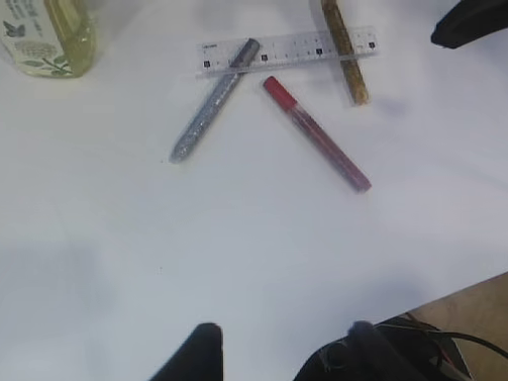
(1) What is the distance between the camera and the bottle located at <38, 34>? Round it.
Solution: ~0.35m
(2) Which way and how far, horizontally and vertically, to line the fingers up with the bottle located at <38, 34>? Round it.
Solution: 0.17m to the left, 0.07m up
